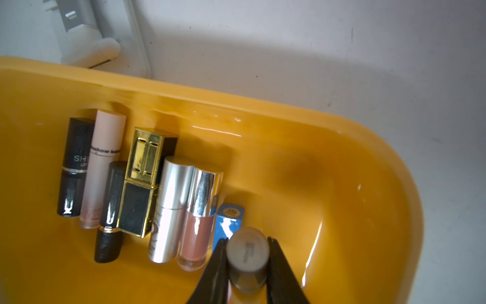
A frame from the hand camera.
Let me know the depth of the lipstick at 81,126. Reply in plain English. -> The distance from the camera to the lipstick at 81,126 is 12.8 centimetres.
